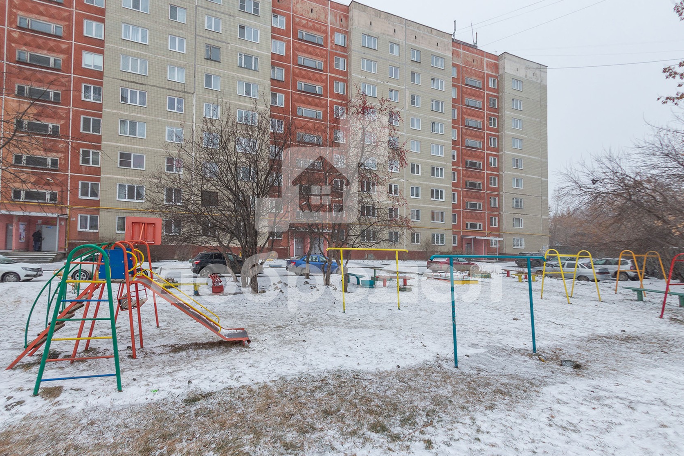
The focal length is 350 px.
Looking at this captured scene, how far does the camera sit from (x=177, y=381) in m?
5.03

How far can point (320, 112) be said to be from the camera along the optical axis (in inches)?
1338

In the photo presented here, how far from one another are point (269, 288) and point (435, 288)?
7.42 metres

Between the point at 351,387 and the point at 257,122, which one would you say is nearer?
the point at 351,387

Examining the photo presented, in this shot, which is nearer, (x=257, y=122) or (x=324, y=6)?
(x=257, y=122)

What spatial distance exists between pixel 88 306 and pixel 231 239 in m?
6.27

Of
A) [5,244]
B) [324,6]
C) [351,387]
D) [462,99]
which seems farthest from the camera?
[462,99]

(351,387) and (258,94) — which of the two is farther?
(258,94)

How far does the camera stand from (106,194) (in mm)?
25526

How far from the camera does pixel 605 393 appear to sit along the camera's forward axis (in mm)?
5324

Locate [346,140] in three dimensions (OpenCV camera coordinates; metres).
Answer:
(0.15, -3.64, 14.17)

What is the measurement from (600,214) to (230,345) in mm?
17931

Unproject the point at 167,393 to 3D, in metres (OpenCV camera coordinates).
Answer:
(-2.38, 2.25, 4.65)

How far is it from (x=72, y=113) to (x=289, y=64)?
18.6m

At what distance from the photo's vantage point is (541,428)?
166 inches

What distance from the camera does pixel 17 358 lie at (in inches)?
209

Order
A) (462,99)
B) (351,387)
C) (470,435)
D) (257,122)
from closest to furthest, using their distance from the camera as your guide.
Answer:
(470,435) → (351,387) → (257,122) → (462,99)

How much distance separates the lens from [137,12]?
26273 mm

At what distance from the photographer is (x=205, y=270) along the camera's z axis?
59.1 feet

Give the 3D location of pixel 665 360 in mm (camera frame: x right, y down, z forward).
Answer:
(6109, 2484, 7020)

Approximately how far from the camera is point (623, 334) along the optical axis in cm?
886

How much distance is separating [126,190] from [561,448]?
1169 inches

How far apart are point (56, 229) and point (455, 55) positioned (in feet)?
146
